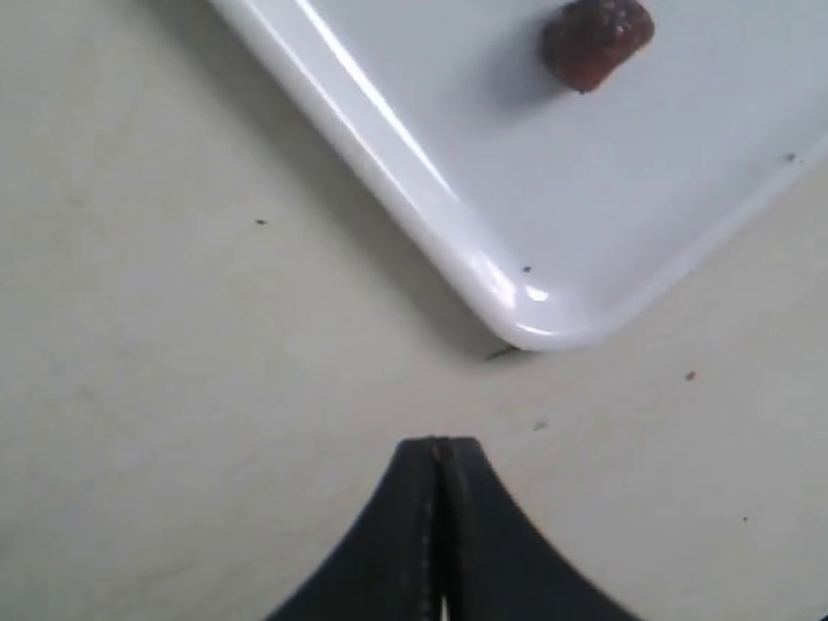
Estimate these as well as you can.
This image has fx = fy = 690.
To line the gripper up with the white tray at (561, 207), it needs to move 3.6cm right.
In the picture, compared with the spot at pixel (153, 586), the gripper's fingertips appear higher.
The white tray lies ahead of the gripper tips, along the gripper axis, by 9.6cm.
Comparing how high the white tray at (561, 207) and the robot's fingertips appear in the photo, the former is higher.
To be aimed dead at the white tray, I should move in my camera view up.
